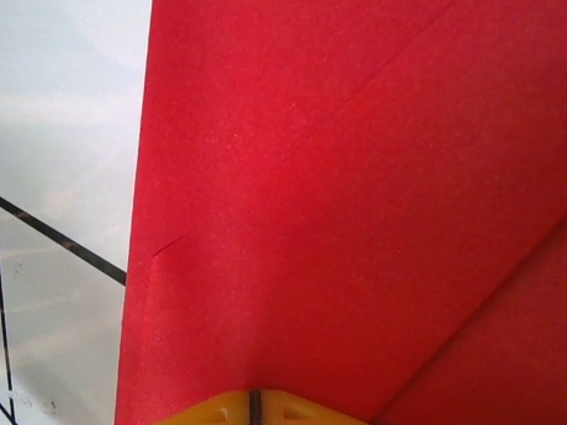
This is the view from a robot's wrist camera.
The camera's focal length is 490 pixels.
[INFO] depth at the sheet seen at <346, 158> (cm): 6.9
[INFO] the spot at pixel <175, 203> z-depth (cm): 9.4
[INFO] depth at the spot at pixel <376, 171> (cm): 6.7
